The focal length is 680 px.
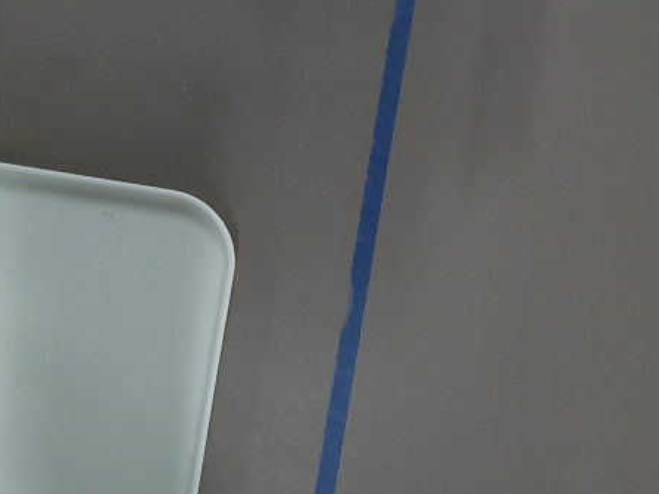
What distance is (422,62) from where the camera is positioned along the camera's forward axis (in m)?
0.341

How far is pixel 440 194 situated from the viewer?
1.147 ft

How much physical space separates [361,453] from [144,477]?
0.111 metres

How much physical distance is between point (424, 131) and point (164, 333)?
0.167 m

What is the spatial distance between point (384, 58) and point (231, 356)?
0.562 feet

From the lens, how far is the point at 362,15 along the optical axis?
1.105 ft

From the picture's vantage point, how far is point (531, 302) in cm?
35.9

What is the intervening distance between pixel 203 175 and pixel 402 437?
17.1 centimetres

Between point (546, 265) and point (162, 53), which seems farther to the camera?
point (546, 265)

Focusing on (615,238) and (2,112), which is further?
(615,238)

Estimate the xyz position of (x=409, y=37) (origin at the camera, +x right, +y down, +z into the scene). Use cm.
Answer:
(4.1, -10.7, 33.9)

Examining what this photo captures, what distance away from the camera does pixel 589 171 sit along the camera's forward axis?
35.2cm

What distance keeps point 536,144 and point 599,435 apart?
0.528 ft

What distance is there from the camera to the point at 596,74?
1.136 ft

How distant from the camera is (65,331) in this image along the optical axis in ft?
1.129

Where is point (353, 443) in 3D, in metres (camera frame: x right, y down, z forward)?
(0.013, 0.103, 0.362)

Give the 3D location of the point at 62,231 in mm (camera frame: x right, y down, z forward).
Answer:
(-132, -8, 338)

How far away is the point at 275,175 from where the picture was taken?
34.4cm

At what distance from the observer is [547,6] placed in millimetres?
341

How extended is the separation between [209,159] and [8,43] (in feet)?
0.367
